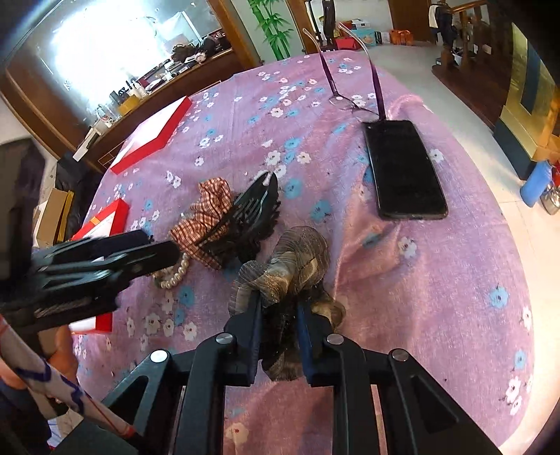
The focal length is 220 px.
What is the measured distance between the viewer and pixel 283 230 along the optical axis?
0.727ft

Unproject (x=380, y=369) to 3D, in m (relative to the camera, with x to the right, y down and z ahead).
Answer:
(0.038, 0.047, 0.063)

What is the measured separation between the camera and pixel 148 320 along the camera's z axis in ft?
0.750

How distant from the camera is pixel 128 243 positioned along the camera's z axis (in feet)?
0.559

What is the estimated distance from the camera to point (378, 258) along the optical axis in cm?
17.2

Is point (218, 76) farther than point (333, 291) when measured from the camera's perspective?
Yes

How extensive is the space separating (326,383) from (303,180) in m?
0.217

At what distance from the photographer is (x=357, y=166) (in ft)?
0.702

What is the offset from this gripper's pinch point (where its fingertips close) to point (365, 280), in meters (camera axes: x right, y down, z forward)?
(0.074, -0.004, 0.040)

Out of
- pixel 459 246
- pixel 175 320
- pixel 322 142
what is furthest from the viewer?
pixel 322 142

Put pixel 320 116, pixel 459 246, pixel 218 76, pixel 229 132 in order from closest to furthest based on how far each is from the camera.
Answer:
pixel 459 246 → pixel 320 116 → pixel 229 132 → pixel 218 76

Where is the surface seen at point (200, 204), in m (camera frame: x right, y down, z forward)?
(-0.073, -0.036, 0.195)

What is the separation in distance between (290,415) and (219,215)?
191mm

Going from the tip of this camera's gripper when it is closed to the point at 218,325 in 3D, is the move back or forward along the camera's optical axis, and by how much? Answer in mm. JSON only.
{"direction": "forward", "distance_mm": 69}

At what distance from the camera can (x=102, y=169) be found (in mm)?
1032

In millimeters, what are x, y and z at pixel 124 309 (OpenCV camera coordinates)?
(-227, 102, 252)

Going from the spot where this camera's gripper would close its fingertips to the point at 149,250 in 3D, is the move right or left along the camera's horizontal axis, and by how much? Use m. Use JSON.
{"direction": "left", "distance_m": 0.086}

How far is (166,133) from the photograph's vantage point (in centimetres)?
44.9

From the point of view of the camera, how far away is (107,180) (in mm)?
525

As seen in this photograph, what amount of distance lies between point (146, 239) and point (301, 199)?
0.169 m

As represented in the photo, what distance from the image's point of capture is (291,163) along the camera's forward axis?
0.859 ft

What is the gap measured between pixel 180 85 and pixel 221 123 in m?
0.529

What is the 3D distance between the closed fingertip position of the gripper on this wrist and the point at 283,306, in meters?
0.011

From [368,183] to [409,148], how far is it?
0.265ft

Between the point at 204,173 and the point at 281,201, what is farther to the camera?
the point at 204,173

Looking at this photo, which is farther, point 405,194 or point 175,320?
point 175,320

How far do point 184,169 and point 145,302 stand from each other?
238 mm
